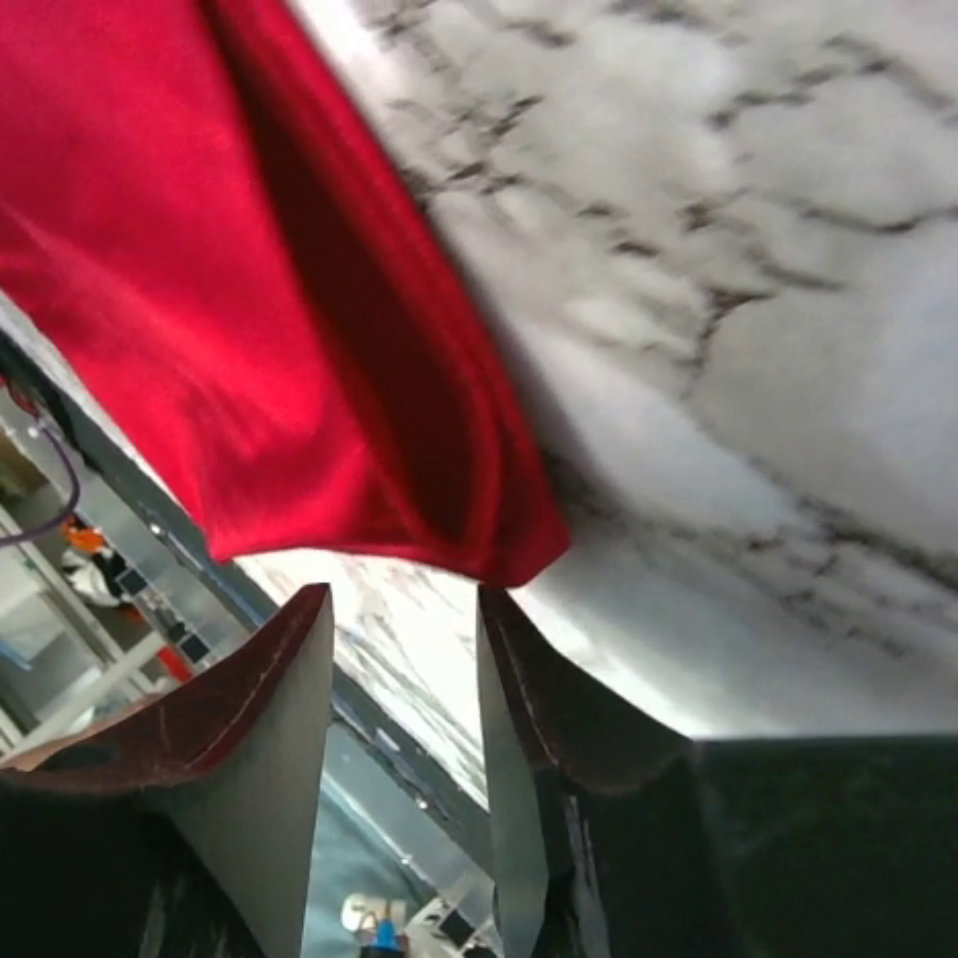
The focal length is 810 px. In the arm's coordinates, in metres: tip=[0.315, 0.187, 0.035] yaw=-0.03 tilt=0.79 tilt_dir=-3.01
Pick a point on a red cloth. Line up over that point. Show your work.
Red cloth: pixel (165, 175)
Going straight down, the gripper lands at: (481, 531)
Offset right in the image ≈ -0.072 m
Offset up in the image ≈ 0.048 m
Image right, in the arm's axes = (cos(yaw), sin(yaw)) = (cos(-0.03), sin(-0.03)) = (1.000, -0.030)
Image up, in the arm's axes = (-sin(yaw), cos(yaw)) = (0.030, 1.000)
Move = offset right · image right + offset up · image up = -0.072 · (1.000, -0.030) + 0.048 · (0.030, 1.000) = (-0.071, 0.050) m
Target = tip + move = (0.315, 0.187) + (-0.071, 0.050) = (0.244, 0.237) m
Distance to move = √((-0.071)² + 0.050²) = 0.087 m
Lined up before the move (within 0.02 m)? 0.087 ≥ 0.02, so no
